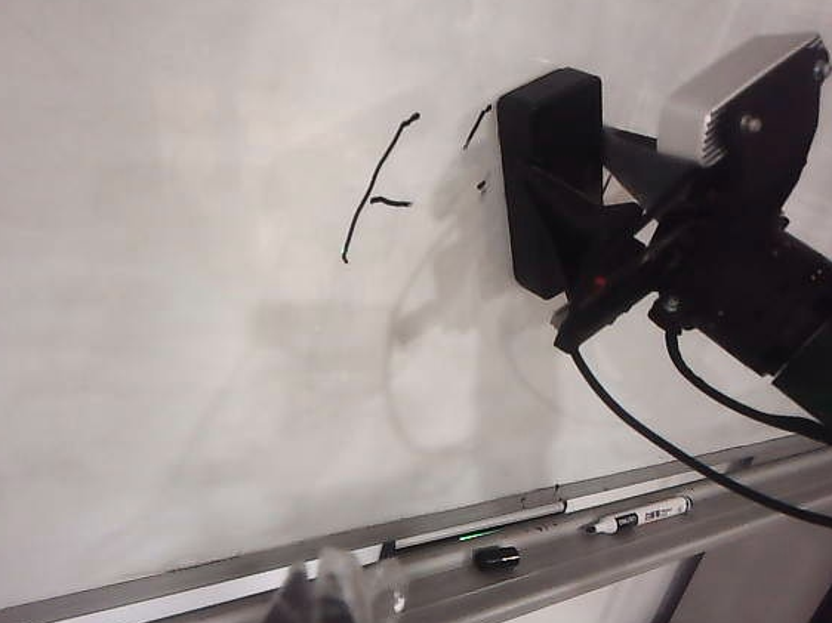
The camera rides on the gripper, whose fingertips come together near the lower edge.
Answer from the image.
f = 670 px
[request] How far is the black magnetic whiteboard eraser seen at [560, 128] displaced sideways from the gripper fingers? [cm]
[reply] From here, 10.1 cm to the right.
[request] Measured only along the gripper's pointing direction, how far away from the fingertips is the black magnetic whiteboard eraser seen at [560, 128]? [cm]
[reply] Around 28.8 cm to go.
